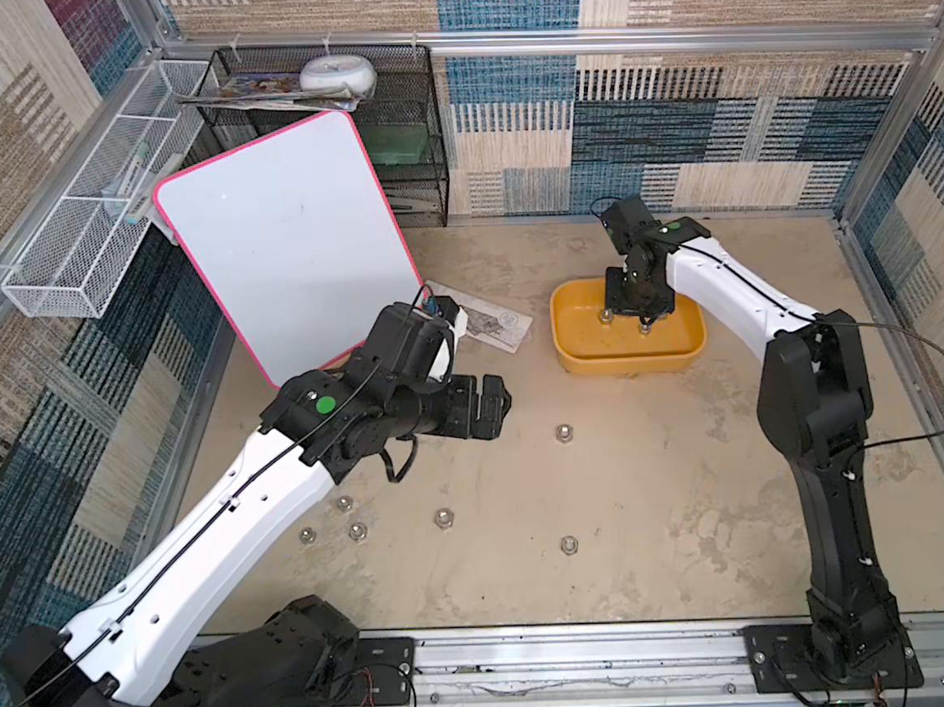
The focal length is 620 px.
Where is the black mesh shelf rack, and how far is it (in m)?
(248, 101), 0.807 m
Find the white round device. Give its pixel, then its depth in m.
(320, 72), 0.915 m
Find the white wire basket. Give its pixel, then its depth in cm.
(68, 266), 71.4 cm
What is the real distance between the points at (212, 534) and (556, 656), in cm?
52.2
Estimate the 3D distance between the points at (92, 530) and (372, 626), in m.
0.383
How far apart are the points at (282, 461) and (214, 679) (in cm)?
20.0
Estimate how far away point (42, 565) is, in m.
0.723
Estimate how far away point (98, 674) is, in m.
0.380
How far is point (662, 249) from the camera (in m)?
0.723
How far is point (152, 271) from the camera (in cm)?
94.4
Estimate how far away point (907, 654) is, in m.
0.751
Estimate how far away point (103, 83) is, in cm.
84.8
